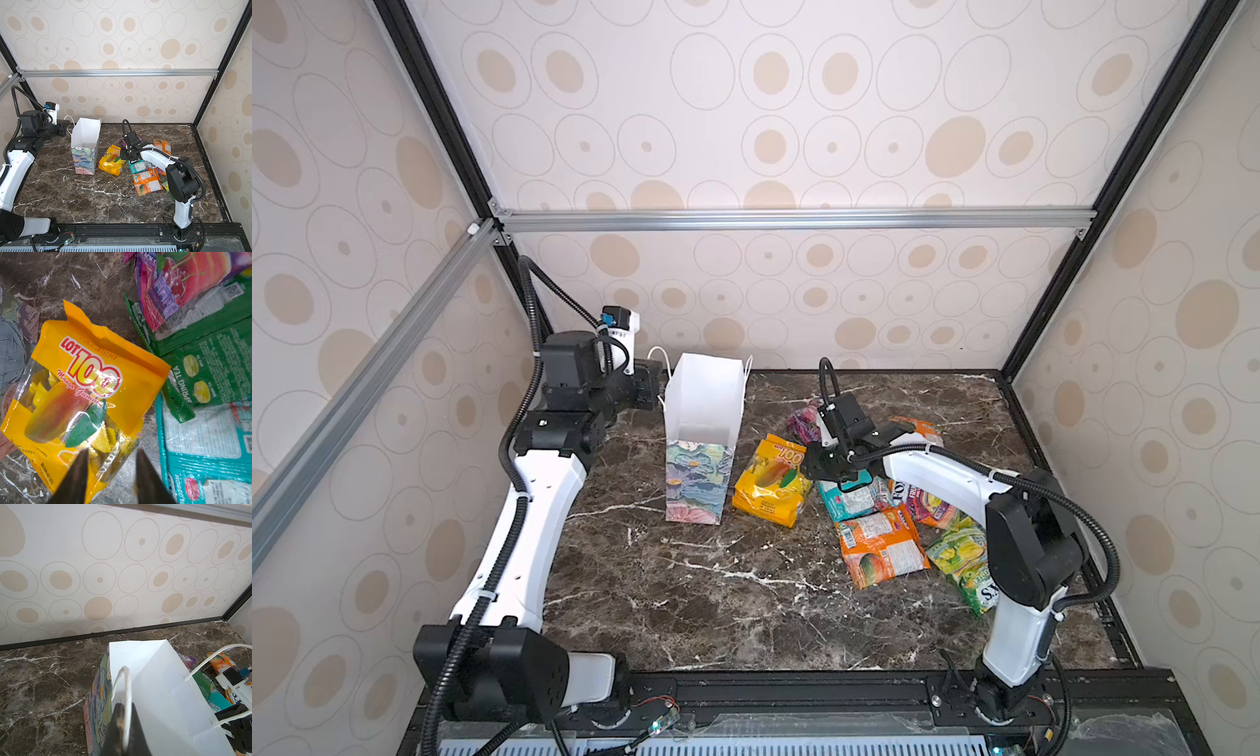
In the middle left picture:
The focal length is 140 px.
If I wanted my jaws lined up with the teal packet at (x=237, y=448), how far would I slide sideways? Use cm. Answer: right: 10.2 cm
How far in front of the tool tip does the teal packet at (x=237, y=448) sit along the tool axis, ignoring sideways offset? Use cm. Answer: 1.4 cm
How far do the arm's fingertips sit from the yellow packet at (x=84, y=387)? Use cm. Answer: 5.9 cm
